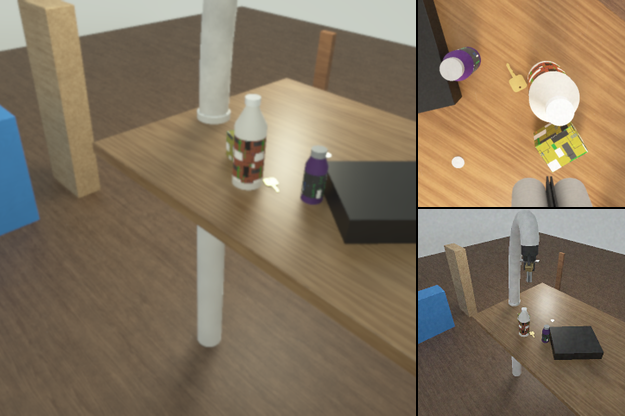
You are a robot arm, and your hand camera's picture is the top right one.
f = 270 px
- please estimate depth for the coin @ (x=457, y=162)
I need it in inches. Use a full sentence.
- The range from the camera to the coin @ (x=457, y=162) is 20.0 in.
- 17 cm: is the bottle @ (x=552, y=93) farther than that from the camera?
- yes
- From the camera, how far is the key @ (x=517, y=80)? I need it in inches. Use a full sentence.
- The range from the camera to the key @ (x=517, y=80) is 18.2 in.
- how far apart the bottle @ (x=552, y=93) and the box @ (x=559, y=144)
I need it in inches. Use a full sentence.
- The real-world distance between the bottle @ (x=552, y=93) and the box @ (x=559, y=144) is approximately 5.9 in.
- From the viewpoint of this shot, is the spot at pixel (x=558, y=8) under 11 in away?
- no
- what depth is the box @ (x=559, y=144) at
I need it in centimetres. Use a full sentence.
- From where the picture was taken, the box @ (x=559, y=144) is about 43.3 cm away.
